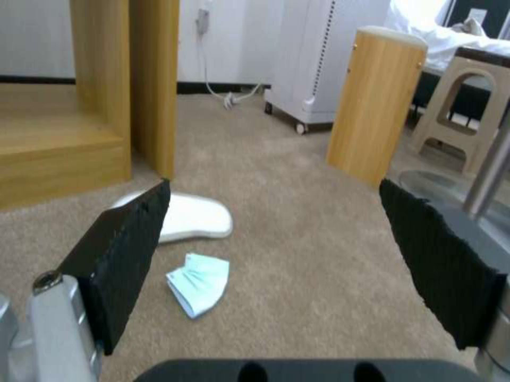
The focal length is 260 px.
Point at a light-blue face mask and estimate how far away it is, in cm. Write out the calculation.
Position in the image: (200, 281)
Edge pixels: (178, 302), (220, 259)
Apparent size = √((220 - 178)² + (302 - 259)²) = 60 px
Actual size ≈ 11.4 cm
Distance from the camera = focal length · actual size / apparent size = 260 · 11.4 / 60 = 49.4 cm
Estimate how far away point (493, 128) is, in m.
1.325
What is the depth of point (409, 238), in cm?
10.3
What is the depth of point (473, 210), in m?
0.971
